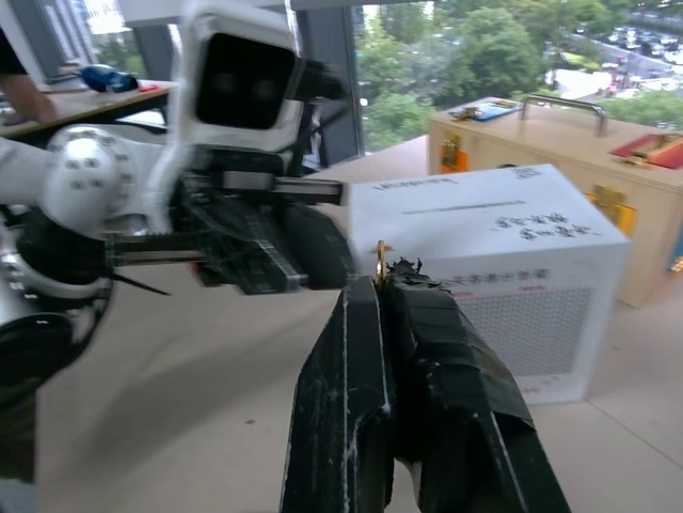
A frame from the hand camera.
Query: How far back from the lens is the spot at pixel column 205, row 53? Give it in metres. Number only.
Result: 0.157
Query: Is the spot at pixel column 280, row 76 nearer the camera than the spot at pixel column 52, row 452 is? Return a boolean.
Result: true
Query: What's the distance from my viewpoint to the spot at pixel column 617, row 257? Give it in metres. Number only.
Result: 0.247
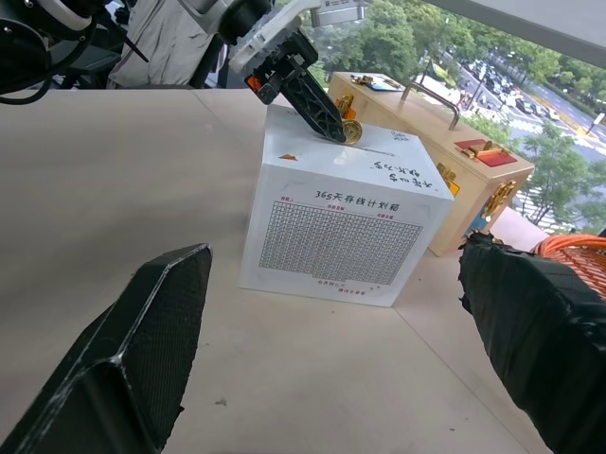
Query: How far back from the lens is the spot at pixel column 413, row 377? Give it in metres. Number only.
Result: 0.334
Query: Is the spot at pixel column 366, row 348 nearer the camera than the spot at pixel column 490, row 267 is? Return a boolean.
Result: false
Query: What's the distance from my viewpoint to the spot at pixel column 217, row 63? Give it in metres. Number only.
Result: 1.000
